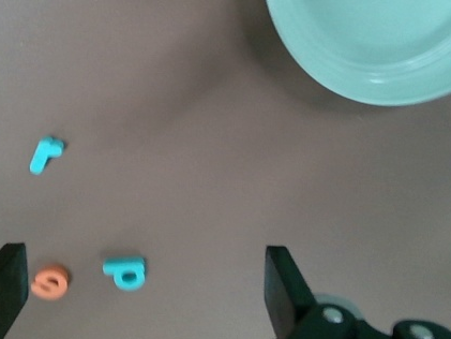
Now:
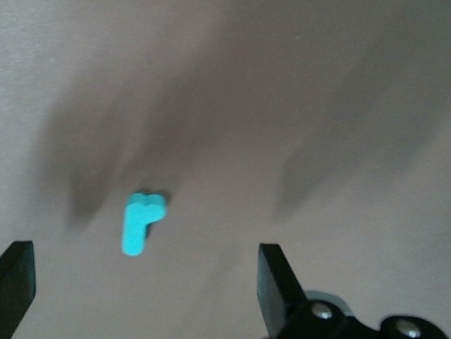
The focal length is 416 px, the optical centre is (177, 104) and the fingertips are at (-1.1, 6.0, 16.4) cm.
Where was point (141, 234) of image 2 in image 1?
[43, 161]
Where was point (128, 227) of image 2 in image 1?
[36, 156]
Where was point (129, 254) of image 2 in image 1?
[33, 172]
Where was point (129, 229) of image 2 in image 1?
[36, 157]
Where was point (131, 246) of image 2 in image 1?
[35, 167]
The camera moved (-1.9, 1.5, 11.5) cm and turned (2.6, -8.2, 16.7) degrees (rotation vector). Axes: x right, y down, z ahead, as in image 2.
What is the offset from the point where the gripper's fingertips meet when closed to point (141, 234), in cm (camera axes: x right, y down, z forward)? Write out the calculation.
In image 1: (43, 161)
Lens distortion: small
Corrected for the turn = (43, 161) rotated by (-2.6, 8.2, -16.7) degrees = (128, 205)
Parallax in y = 205 - 234 = -29 px
Pixels from centre = 205 - 104 = 101 px
Depth = (focal length · move down - pixels from centre · move ahead) / parallax = (416 · 1.5 - 101 · 11.5) / (-29) = (624 - 1161.5) / (-29) = -537.5 / (-29) = 18.5 cm
Right of the camera = (x - centre x) · depth / focal length = (141 - 177) · 18.5 / 416 = -1.6 cm
Down from the camera = (y - centre y) · depth / focal length = (234 - 104) · 18.5 / 416 = 5.8 cm
From the fingertips = (right, down, depth) - fingertips = (-1.6, 5.8, 18.5) - (-1.1, 6.0, 16.4) = (-0.5, -0.2, 2.1) cm
Between the fingers? no
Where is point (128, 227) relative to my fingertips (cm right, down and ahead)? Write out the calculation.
In image 1: (36, 156)
Lens distortion: small, but there's too little parallax to triangulate reliably
Depth ≈ 17.5 cm
Right of the camera = (x - centre x) · depth / focal length = (128 - 177) · 17.5 / 416 = -2.1 cm
Down from the camera = (y - centre y) · depth / focal length = (227 - 104) · 17.5 / 416 = 5.2 cm
From the fingertips = (right, down, depth) - fingertips = (-2.1, 5.2, 17.5) - (-1.1, 6.0, 16.4) = (-1.0, -0.8, 1.1) cm
Between the fingers? maybe
